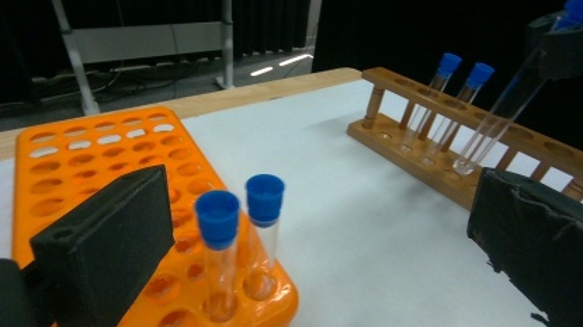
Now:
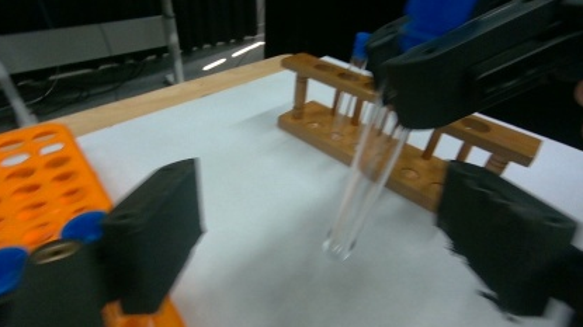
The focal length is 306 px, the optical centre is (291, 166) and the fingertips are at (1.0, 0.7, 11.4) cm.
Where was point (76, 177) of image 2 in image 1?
[188, 154]
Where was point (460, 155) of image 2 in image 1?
[534, 175]
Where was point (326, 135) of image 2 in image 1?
[395, 146]
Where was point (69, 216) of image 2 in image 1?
[190, 186]
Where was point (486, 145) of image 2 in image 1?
[566, 167]
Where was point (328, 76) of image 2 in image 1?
[408, 90]
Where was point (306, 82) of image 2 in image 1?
[383, 94]
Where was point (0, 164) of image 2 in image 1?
[127, 136]
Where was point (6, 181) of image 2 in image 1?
[133, 151]
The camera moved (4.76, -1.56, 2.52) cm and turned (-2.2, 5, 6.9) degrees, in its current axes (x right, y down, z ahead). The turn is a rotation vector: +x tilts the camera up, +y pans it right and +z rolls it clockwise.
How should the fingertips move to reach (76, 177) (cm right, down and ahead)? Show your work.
Same point in image 1: (188, 154)
Lens distortion: small
Corrected for the turn = (188, 154) rotated by (2.2, -5, -6.9) degrees = (156, 156)
Shift in x = 156 - 76 = 80 px
Pixels from centre = 156 - 291 = -135 px
Depth = (focal length * move right - pixels from centre * move ahead) / shift = (306 * 4.76 - (-135) * 2.52) / 80 = (1456.56 - (-340.2)) / 80 = 1796.76 / 80 = 22.5 cm
Right of the camera = (x - centre x) * depth / focal length = (76 - 291) * 22.5 / 306 = -15.8 cm
Down from the camera = (y - centre y) * depth / focal length = (177 - 166) * 22.5 / 306 = 0.8 cm
From the fingertips = (right, down, depth) - fingertips = (-15.8, 0.8, 22.5) - (1.0, 0.7, 11.4) = (-16.8, 0.1, 11.1) cm
Between the fingers? no
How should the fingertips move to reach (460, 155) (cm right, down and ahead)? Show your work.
Same point in image 1: (534, 175)
Lens distortion: small
Corrected for the turn = (534, 175) rotated by (2.2, -5, -6.9) degrees = (492, 137)
Shift in x = 492 - 460 = 32 px
Pixels from centre = 492 - 291 = 201 px
Depth = (focal length * move right - pixels from centre * move ahead) / shift = (306 * 4.76 - 201 * 2.52) / 32 = (1456.56 - 506.52) / 32 = 950.04 / 32 = 29.7 cm
Right of the camera = (x - centre x) * depth / focal length = (460 - 291) * 29.7 / 306 = 16.4 cm
Down from the camera = (y - centre y) * depth / focal length = (155 - 166) * 29.7 / 306 = -1.1 cm
From the fingertips = (right, down, depth) - fingertips = (16.4, -1.1, 29.7) - (1.0, 0.7, 11.4) = (15.4, -1.8, 18.3) cm
Between the fingers? no
